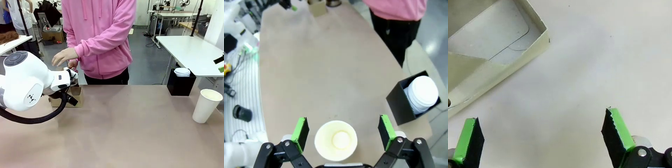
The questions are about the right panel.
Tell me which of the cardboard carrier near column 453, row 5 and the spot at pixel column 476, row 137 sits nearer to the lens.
the spot at pixel column 476, row 137
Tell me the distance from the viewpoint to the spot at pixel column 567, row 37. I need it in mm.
~239 mm
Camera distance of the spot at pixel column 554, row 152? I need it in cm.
~24.3 cm
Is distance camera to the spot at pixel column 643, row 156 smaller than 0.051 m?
no
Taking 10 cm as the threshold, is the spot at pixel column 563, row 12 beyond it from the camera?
yes
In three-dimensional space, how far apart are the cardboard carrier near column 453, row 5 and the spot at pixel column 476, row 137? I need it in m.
~0.142 m
